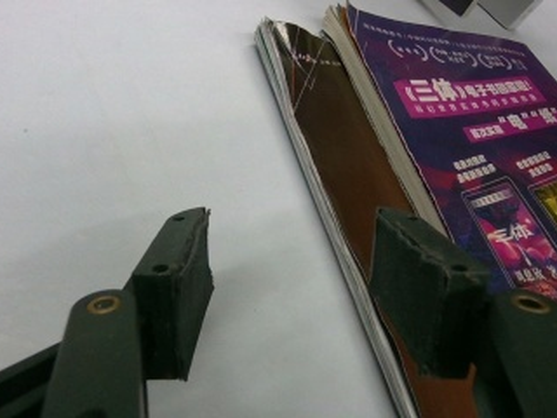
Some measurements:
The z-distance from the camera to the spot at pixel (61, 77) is 15cm.
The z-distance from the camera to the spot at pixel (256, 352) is 13cm.
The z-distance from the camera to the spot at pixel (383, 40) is 22cm.
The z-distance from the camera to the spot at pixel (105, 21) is 18cm.
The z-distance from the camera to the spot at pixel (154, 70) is 17cm.
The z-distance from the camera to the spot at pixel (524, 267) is 17cm.
